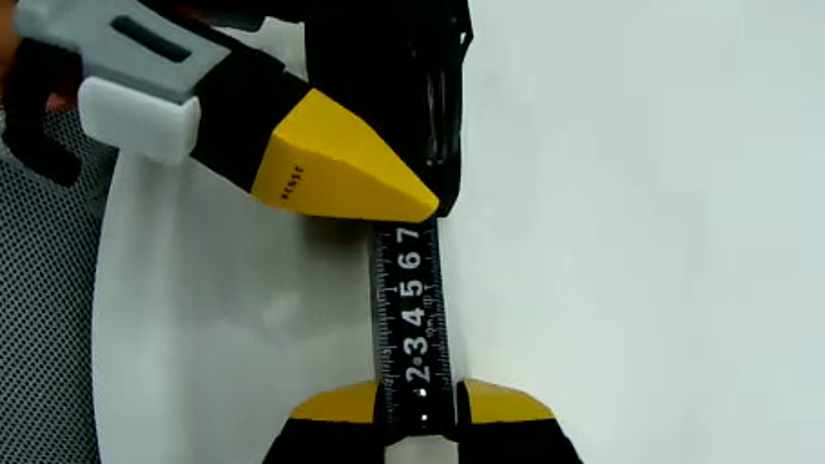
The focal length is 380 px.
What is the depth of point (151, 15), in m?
0.073
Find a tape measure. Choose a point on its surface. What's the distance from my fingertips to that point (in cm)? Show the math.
Where the fingertips would meet: pixel (437, 376), depth ≈ 12.5 cm
Tape measure: pixel (417, 396), depth ≈ 10.9 cm
Forward = object depth − fingertip depth = 10.9 − 12.5 = -1.6 cm
Right of the fingertips ≈ -0.7 cm
Down from the fingertips ≈ -0.1 cm
Straight-line distance = √(forward² + right² + down²) = √((-1.6)² + (-0.7)² + (-0.1)²) = 1.7 cm
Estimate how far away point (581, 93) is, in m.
0.174
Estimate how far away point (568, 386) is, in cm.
12.6
